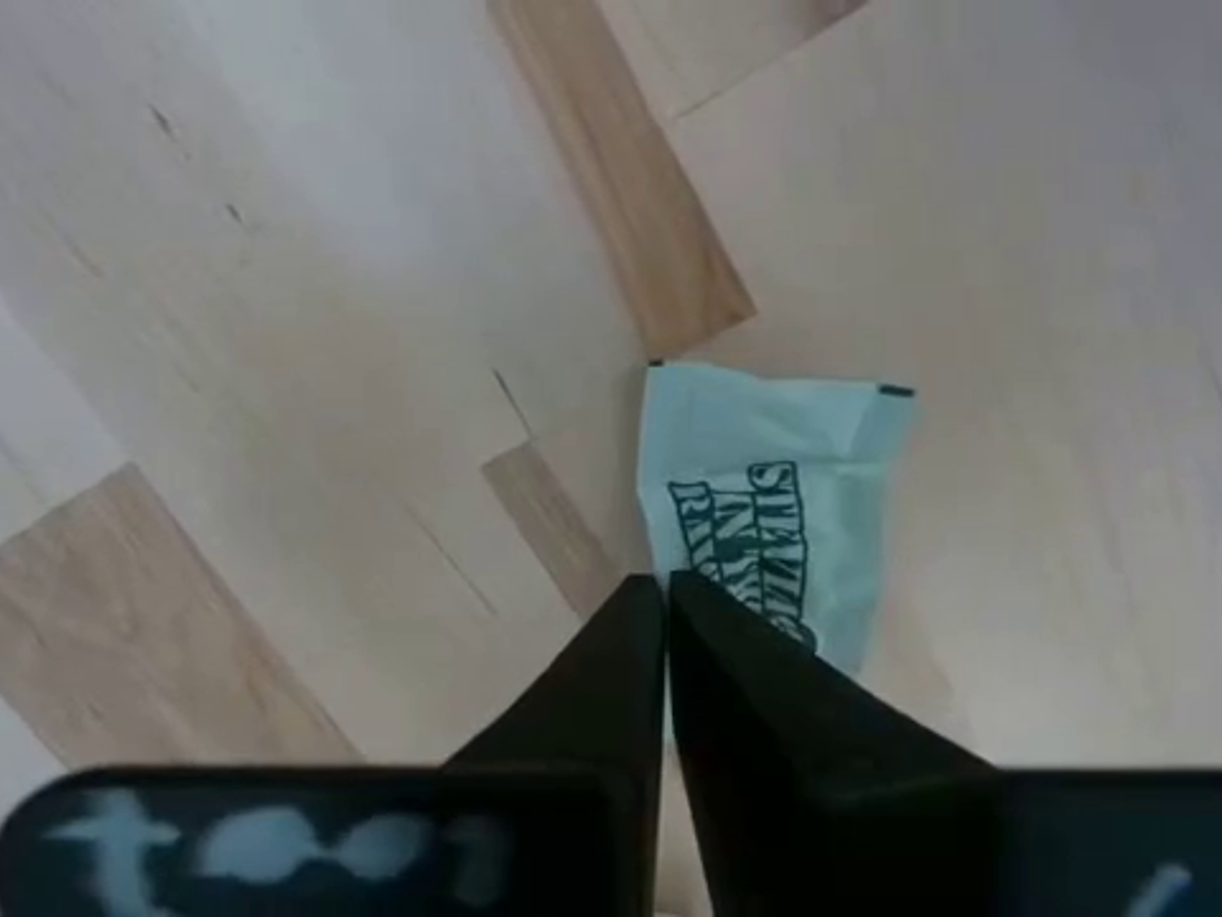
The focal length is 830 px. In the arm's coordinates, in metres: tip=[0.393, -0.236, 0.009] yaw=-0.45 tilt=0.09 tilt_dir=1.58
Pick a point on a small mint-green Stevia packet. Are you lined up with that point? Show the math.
Small mint-green Stevia packet: pixel (775, 520)
Spot straight below the gripper: (671, 593)
Offset right in the picture: about 0.013 m
Offset up in the picture: about 0.013 m
Picture right, in the arm's axes = (cos(yaw), sin(yaw)) = (cos(-0.45), sin(-0.45)) = (0.900, -0.435)
Picture up, in the arm's axes = (-sin(yaw), cos(yaw)) = (0.435, 0.900)
Move = offset right * picture right + offset up * picture up = 0.013 * (0.900, -0.435) + 0.013 * (0.435, 0.900) = (0.017, 0.006) m
Target = tip + move = (0.393, -0.236) + (0.017, 0.006) = (0.410, -0.230) m
Distance to move = sqrt(0.017^2 + 0.006^2) = 0.018 m
Lined up (within 0.02 m)? 0.018 < 0.02, so yes
